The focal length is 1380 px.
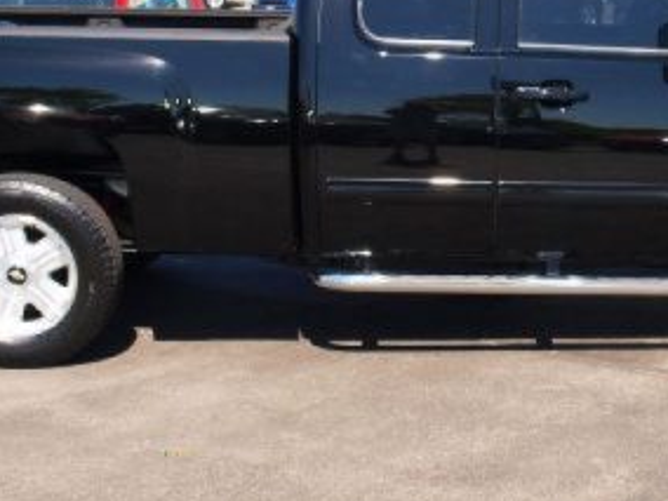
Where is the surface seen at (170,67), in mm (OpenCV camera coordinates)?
(-686, -774, 5865)

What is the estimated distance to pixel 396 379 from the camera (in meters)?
5.89

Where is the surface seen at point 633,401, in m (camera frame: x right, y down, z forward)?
(1.21, 0.61, 5.54)

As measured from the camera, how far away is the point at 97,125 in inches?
234

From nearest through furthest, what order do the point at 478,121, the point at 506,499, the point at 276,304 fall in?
the point at 506,499 → the point at 478,121 → the point at 276,304

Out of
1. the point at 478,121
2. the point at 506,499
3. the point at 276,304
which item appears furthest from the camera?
the point at 276,304

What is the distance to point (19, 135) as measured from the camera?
19.9ft

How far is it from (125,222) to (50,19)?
180cm

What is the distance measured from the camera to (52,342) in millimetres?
6070

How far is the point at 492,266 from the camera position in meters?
6.00

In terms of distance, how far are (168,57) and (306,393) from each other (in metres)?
1.53

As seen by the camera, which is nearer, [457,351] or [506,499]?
[506,499]

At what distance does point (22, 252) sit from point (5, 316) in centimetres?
29

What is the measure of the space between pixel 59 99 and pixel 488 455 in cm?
239

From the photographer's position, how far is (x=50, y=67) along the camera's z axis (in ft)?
19.5

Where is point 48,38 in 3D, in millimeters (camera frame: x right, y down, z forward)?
(-1219, -909, 6001)

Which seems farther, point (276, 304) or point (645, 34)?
point (276, 304)

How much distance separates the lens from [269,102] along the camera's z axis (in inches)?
228

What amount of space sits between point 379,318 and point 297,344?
0.56m

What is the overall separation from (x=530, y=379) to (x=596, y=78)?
4.28ft

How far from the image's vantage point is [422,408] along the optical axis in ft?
18.1

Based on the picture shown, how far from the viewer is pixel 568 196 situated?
5786 mm

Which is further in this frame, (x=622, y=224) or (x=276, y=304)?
(x=276, y=304)
